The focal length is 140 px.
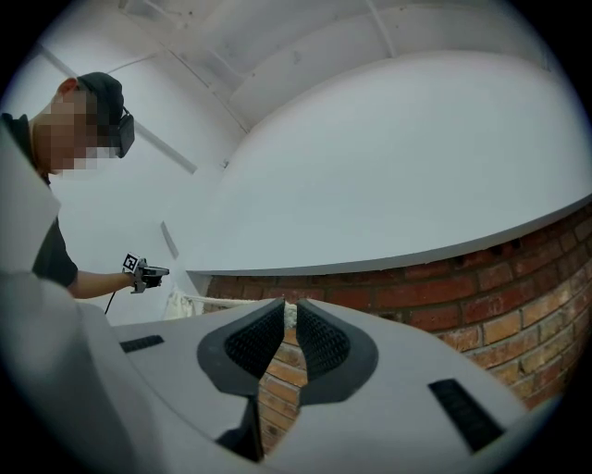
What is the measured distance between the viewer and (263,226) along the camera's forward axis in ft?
1.301

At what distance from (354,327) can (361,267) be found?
18.4 cm

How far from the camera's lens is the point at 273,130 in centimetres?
81.2

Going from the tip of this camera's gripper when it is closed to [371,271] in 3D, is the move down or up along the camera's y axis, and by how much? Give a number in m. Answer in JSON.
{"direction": "down", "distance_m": 0.043}

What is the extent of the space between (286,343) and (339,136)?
65.4cm

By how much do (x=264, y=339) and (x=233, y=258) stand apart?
38.7cm

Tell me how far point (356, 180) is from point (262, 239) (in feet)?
0.905

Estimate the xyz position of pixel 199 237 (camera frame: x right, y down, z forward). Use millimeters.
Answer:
(-558, 29, 723)

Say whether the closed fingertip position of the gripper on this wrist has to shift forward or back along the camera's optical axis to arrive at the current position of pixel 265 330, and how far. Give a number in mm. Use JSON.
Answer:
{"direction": "back", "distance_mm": 31}

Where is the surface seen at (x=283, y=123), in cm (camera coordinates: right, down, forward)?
(-7.5, -71.2, 77.7)

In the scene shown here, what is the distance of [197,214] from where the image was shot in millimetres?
813

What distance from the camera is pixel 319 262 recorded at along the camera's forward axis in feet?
0.815

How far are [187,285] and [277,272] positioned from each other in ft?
2.226

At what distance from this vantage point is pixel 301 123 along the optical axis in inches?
24.05

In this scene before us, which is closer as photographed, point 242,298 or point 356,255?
point 356,255

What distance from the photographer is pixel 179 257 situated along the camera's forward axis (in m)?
0.657

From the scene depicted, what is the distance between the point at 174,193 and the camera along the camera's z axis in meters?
0.776

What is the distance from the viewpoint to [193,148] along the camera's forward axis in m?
0.870

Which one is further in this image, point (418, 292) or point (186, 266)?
point (186, 266)

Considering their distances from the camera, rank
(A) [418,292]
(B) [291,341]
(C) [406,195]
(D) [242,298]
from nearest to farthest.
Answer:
(C) [406,195] < (A) [418,292] < (B) [291,341] < (D) [242,298]

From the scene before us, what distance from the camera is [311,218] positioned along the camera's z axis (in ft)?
1.000

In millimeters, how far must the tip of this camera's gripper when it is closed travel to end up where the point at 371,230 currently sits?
184

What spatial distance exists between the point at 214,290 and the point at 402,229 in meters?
0.846

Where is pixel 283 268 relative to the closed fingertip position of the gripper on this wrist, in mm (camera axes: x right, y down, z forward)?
(-18, 26, 188)

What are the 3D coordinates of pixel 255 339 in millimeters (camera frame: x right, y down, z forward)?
(-22, 60, 66)

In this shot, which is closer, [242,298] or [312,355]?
[312,355]

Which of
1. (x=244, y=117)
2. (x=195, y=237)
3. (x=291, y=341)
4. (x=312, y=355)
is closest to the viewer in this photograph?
(x=312, y=355)
